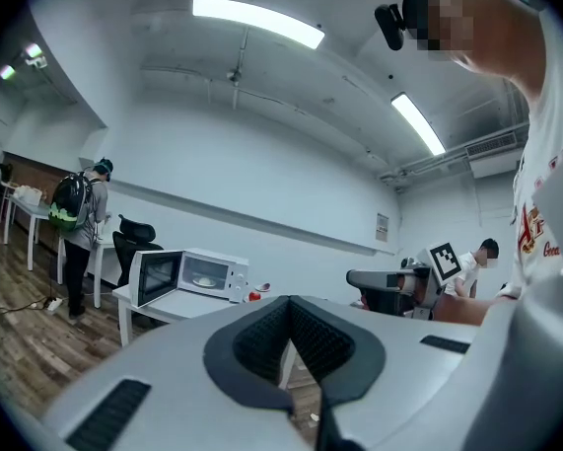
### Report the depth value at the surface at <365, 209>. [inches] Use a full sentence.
In camera coordinates, the surface at <365, 209> has a depth of 103.2 in.

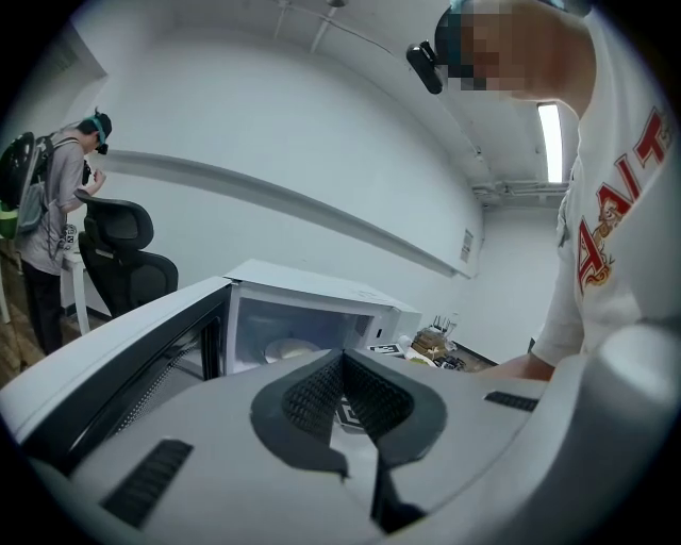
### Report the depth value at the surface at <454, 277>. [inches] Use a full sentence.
In camera coordinates, the surface at <454, 277> has a depth of 105.6 in.

